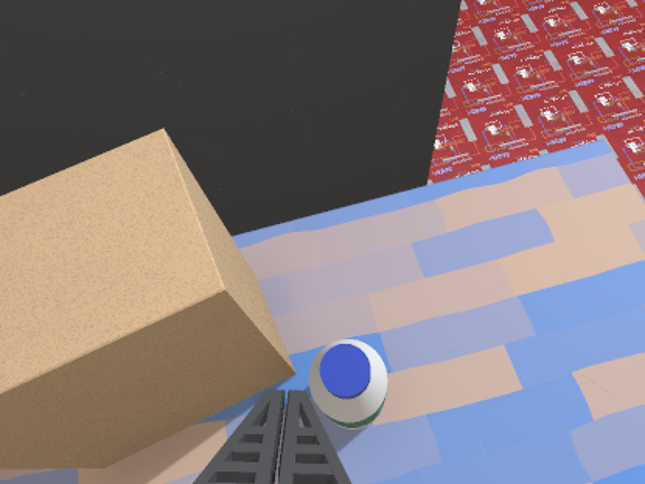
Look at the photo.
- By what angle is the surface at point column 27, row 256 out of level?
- 0°
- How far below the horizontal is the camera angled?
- 66°
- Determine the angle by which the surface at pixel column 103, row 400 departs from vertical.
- 0°
